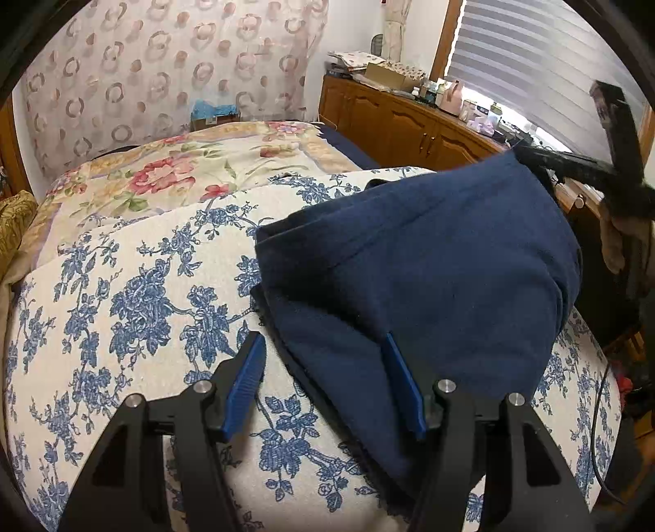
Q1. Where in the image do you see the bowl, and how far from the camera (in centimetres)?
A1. No bowl in view, so I can't say.

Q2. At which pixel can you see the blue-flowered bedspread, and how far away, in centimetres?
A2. (135,307), 12.4 centimeters

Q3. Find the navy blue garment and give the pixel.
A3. (430,266)

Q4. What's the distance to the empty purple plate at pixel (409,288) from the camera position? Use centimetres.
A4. This image doesn't seem to have an empty purple plate in it.

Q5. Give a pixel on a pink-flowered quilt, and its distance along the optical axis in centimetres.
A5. (197,172), 73.0 centimeters

